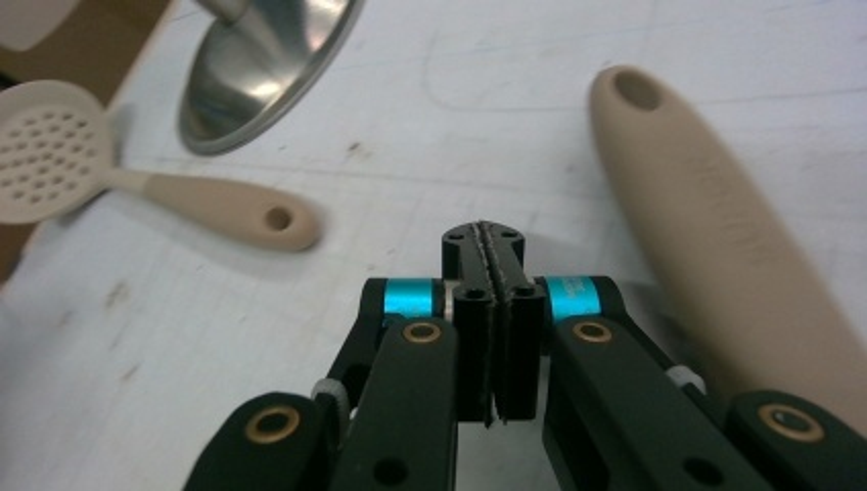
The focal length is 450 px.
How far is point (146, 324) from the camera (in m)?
0.197
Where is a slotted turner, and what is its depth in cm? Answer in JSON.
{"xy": [58, 168], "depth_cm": 30.1}
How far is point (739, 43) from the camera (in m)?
0.103
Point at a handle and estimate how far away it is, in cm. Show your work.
Pixel: (765, 324)
Edge pixels: (670, 294), (778, 223)
Span in pixels = √((778 − 670)² + (294 − 223)²) = 129 px
Real span ≈ 2.2 cm
Depth = focal length × real span / span in pixels = 450 × 2.2 / 129 = 7.7 cm
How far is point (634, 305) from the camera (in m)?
0.091
